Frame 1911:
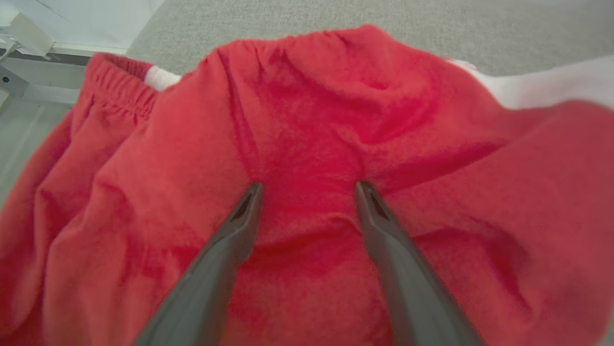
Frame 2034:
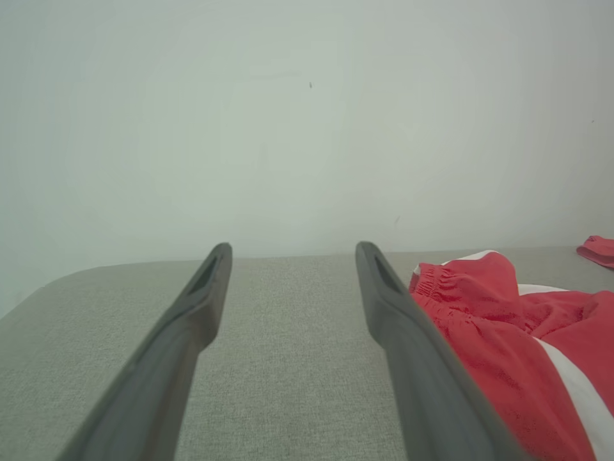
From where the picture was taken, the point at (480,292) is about 0.295 m away.
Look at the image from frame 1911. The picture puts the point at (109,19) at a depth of 0.407 m.
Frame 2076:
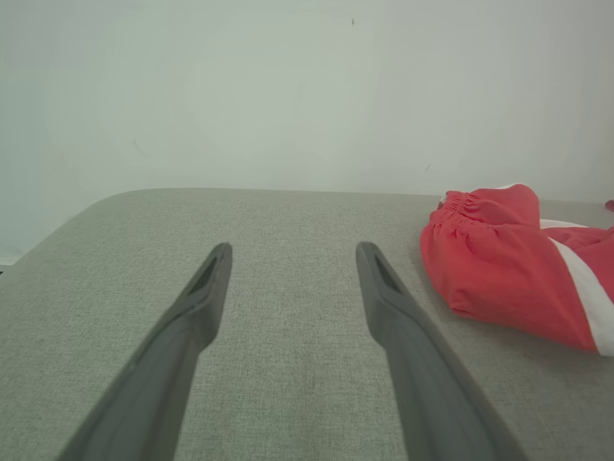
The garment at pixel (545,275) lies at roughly 0.217 m from the camera.
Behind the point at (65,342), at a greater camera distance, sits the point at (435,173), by 0.434 m.
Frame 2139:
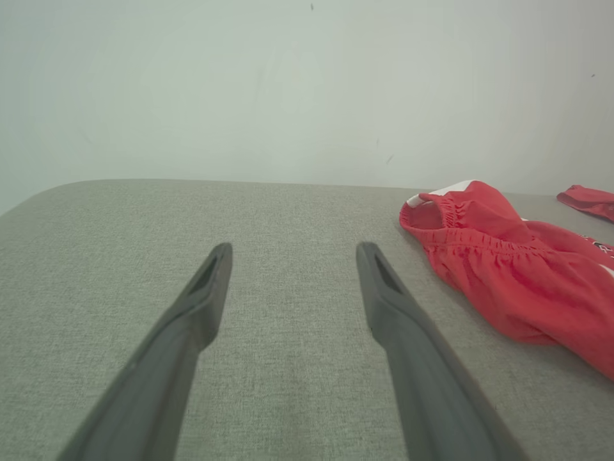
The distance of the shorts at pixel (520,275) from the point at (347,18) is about 0.489 m.
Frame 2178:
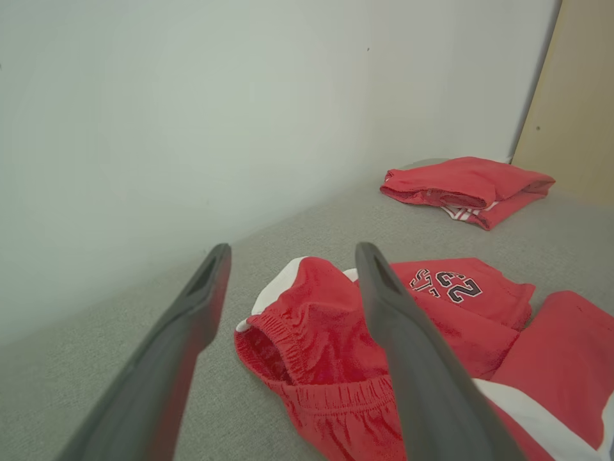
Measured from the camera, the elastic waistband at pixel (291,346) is 0.230 m away.
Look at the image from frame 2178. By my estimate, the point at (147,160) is 0.439 m from the camera.
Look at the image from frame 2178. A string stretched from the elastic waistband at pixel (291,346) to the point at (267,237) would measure 0.214 m.
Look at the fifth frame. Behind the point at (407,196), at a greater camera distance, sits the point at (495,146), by 0.675 m.
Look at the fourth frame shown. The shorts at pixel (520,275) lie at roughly 0.239 m from the camera.
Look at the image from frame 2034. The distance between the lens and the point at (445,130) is 0.583 m.
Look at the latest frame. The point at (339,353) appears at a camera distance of 0.247 m.
